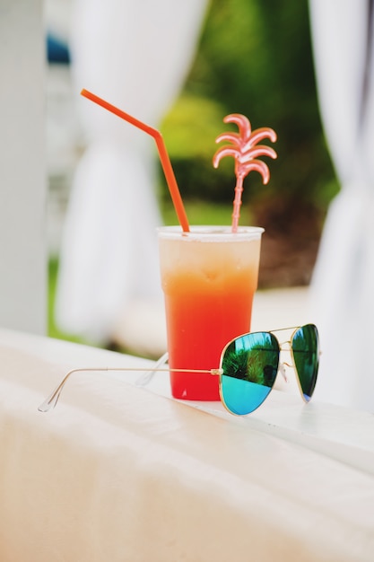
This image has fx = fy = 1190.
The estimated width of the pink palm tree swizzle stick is 4 cm.
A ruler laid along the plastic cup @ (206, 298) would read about 12 cm.
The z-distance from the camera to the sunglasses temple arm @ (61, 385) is 79 cm.
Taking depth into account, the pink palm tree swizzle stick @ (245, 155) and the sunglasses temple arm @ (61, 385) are 20 cm apart.
